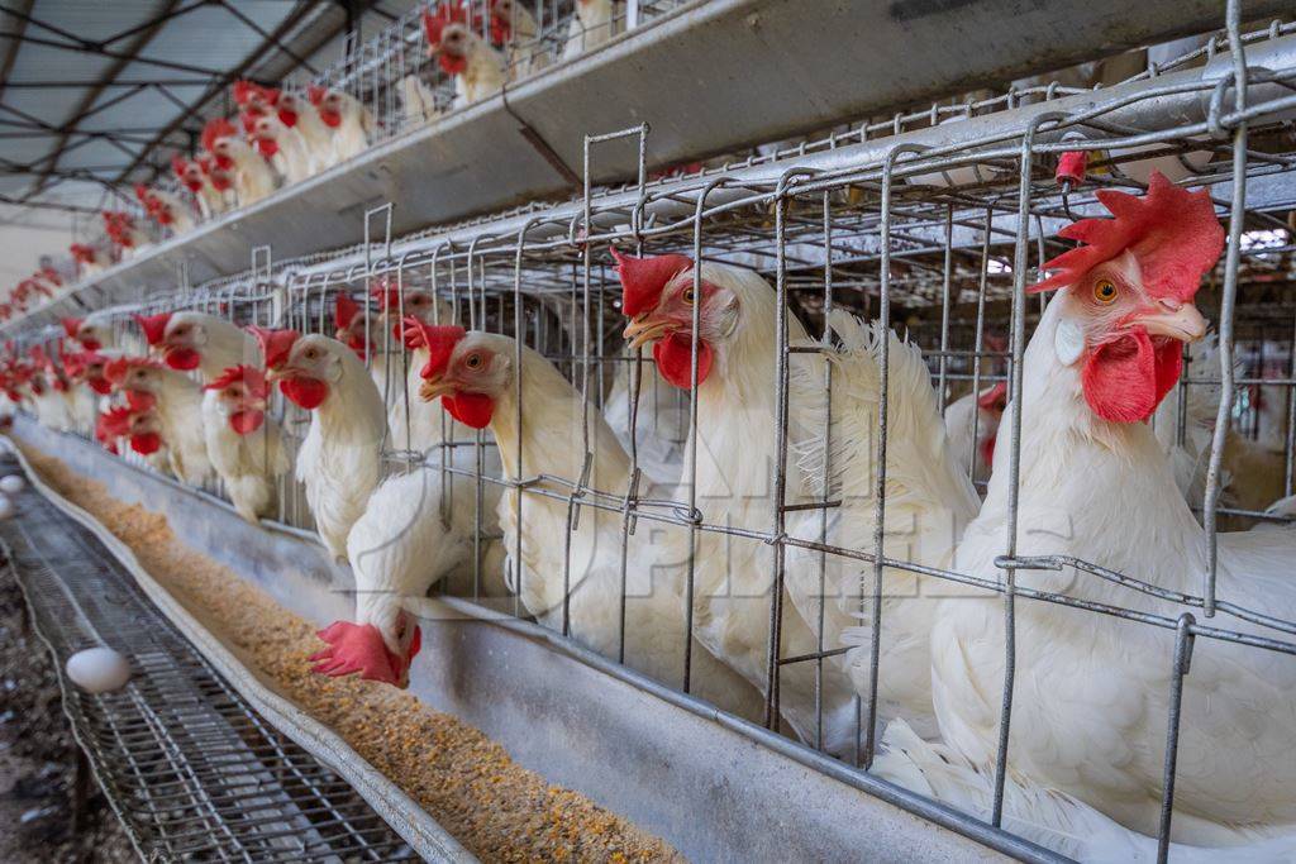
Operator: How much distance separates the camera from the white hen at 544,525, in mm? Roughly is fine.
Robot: About 783 millimetres.
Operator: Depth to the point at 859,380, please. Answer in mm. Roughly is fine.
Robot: About 622 millimetres.
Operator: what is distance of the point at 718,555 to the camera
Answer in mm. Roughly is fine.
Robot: About 691 millimetres.
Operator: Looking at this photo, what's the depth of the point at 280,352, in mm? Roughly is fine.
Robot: About 995 millimetres.
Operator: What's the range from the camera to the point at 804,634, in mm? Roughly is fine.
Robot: About 692 millimetres.
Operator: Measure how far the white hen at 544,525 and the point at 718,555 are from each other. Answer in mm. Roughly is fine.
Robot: About 150 millimetres.
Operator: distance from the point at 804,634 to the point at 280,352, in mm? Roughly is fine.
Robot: About 566 millimetres.
